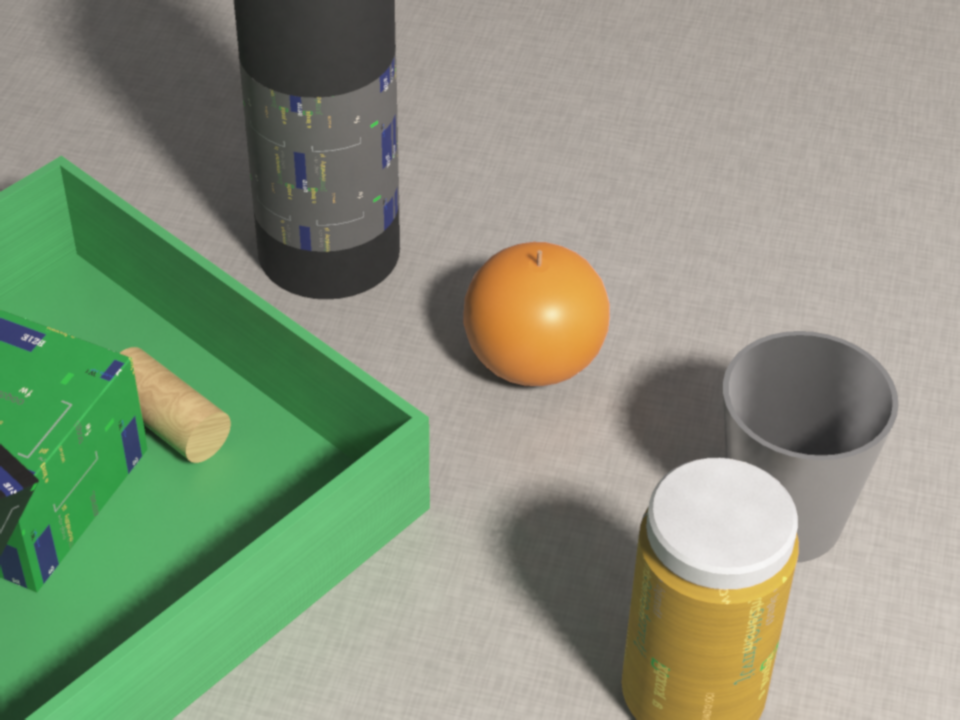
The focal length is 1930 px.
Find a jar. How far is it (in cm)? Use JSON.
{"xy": [709, 593], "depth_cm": 85.8}
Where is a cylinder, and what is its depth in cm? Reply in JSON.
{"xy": [177, 410], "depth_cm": 105.3}
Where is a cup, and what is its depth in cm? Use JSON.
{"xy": [810, 417], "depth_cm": 104.0}
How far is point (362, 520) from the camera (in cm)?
100.1
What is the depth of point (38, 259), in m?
1.158
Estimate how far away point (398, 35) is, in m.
1.342
